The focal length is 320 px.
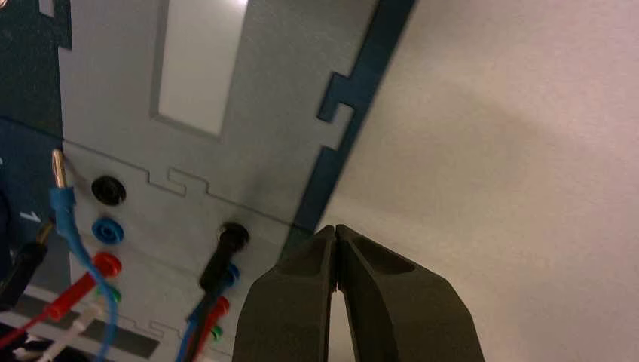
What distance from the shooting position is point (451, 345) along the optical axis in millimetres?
70

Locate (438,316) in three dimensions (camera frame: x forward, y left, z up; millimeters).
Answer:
(71, -28, -30)

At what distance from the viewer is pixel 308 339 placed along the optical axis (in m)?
0.069

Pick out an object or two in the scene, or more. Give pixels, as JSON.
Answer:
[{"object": "wire sockets", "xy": [107, 229]}]

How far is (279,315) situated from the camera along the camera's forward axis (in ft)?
0.231

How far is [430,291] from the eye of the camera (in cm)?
7.8

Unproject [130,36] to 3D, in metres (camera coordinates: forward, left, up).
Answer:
(0.113, 0.065, 0.052)

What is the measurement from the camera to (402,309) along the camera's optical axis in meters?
0.072

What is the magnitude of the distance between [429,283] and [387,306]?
16 mm

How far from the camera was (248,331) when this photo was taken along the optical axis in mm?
69

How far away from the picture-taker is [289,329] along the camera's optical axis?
0.069 m

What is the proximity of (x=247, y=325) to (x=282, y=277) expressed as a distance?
0.017m

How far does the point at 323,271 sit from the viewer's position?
91mm
